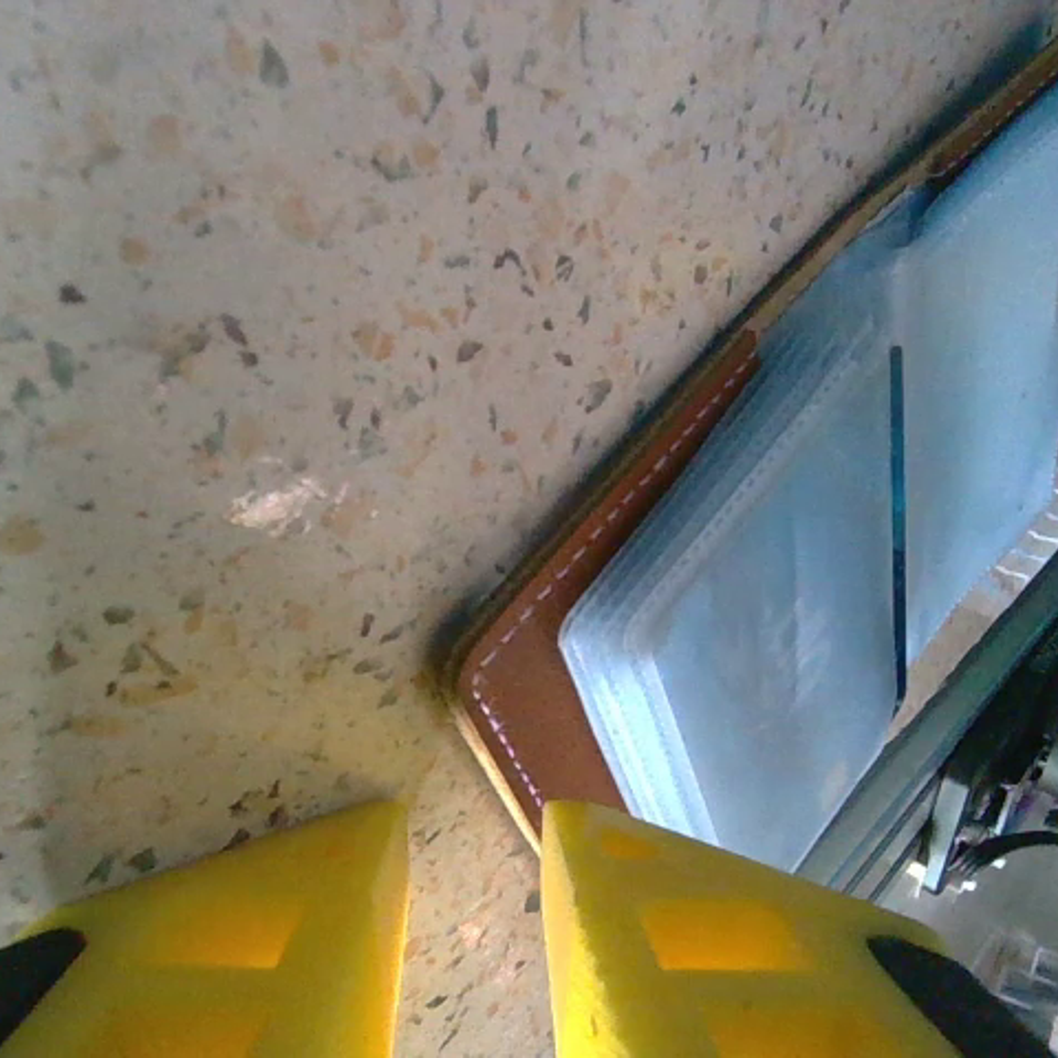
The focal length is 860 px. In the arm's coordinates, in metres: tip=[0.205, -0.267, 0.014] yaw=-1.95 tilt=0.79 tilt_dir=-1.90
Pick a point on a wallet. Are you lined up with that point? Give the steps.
Wallet: at (909, 296)
Going straight down, the gripper lands at: (435, 814)
Gap right in the picture ≈ 0.071 m
Gap up in the picture ≈ 0.051 m
Picture right, in the arm's axes = (cos(yaw), sin(yaw)) = (cos(-1.95), sin(-1.95)) = (-0.370, -0.929)
Picture up, in the arm's axes = (-sin(yaw), cos(yaw)) = (0.929, -0.370)
Move = gap right × picture right + gap up × picture up = 0.071 × (-0.370, -0.929) + 0.051 × (0.929, -0.370) = (0.021, -0.085) m
Goal = tip + move = (0.205, -0.267) + (0.021, -0.085) = (0.226, -0.352) m
Length of the move = √(0.021² + (-0.085)²) = 0.088 m
Lined up (within 0.02 m)? 0.088 ≥ 0.02, so no
